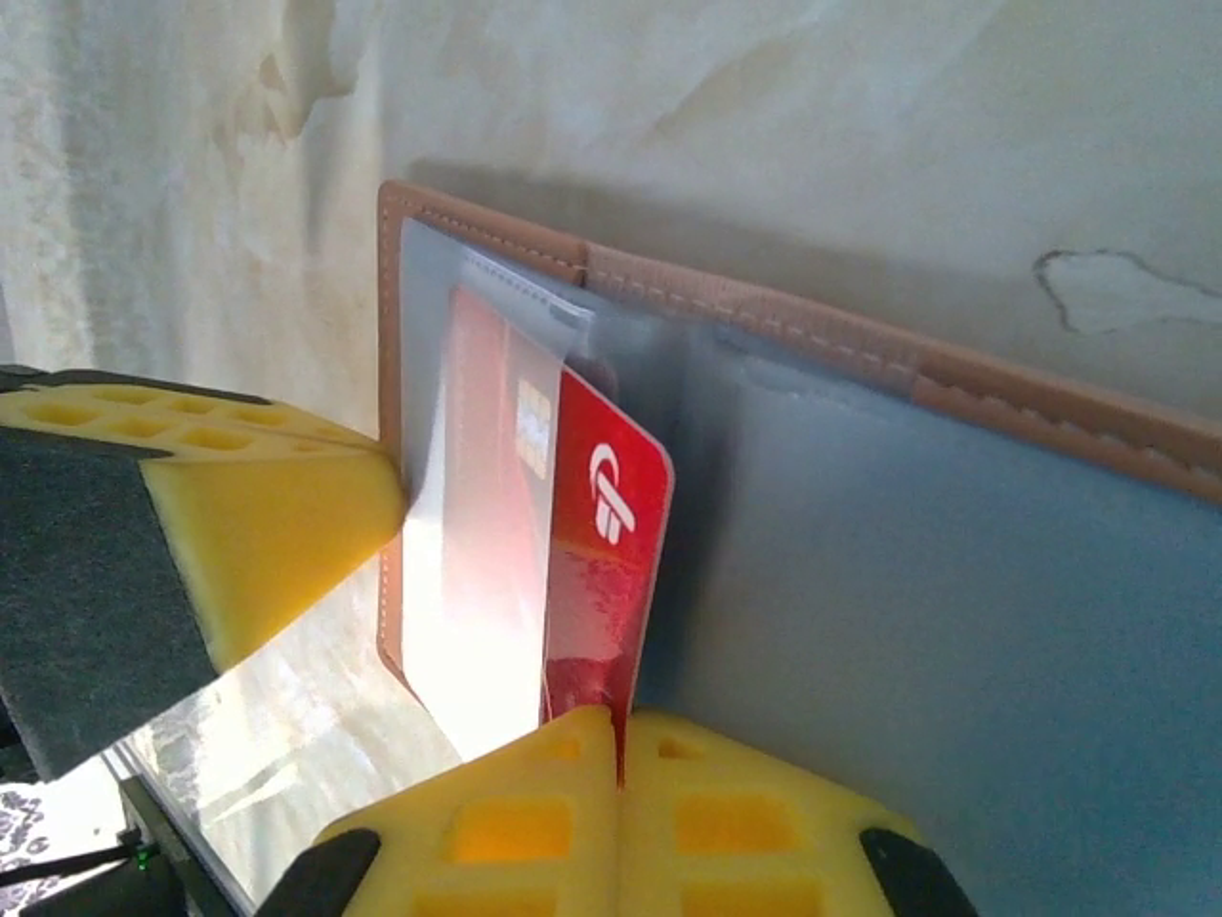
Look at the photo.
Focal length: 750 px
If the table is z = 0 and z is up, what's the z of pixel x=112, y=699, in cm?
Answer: 6 cm
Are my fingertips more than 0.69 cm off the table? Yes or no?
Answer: Yes
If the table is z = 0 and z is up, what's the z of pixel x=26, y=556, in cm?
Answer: 6 cm
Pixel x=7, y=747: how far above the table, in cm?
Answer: 7 cm
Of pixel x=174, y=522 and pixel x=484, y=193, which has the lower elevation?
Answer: Pixel x=484, y=193
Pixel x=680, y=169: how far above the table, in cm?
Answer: 0 cm
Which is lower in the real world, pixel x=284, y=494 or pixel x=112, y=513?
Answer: Pixel x=284, y=494
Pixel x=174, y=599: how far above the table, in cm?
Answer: 5 cm
